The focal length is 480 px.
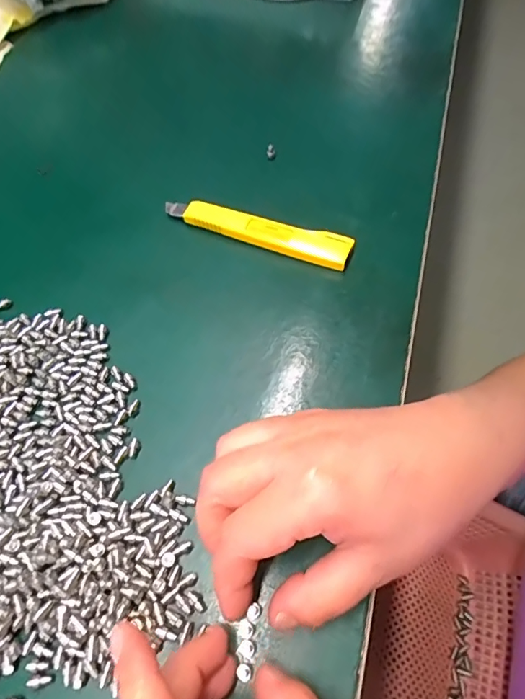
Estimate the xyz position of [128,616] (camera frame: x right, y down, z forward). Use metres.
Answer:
(-0.060, 0.120, 0.215)

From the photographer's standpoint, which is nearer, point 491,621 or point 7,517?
point 7,517

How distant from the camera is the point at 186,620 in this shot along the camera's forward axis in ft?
0.706

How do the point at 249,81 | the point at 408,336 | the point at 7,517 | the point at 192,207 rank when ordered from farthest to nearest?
the point at 249,81, the point at 192,207, the point at 408,336, the point at 7,517

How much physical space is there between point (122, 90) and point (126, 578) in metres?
0.499

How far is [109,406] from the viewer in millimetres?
266

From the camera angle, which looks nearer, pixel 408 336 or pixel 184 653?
pixel 184 653

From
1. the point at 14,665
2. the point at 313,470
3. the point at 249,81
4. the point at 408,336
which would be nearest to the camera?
the point at 313,470

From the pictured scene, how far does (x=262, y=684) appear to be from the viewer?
0.190 meters

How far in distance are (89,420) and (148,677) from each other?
0.455ft

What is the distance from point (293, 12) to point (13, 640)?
507 mm

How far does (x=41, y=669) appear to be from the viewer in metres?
0.211

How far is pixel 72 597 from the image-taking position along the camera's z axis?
0.218 meters

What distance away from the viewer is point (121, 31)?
0.494 meters

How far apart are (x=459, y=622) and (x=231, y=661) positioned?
25.9 cm

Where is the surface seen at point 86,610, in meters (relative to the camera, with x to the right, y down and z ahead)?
(-0.079, 0.117, 0.215)

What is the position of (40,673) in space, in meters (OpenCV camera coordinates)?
(-0.098, 0.142, 0.210)

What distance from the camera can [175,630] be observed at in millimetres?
214

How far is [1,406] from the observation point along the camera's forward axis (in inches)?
10.71

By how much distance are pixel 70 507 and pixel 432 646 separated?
0.307m

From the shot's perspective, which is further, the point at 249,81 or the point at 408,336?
the point at 249,81

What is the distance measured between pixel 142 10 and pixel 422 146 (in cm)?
32.8

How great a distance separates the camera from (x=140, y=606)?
0.709ft
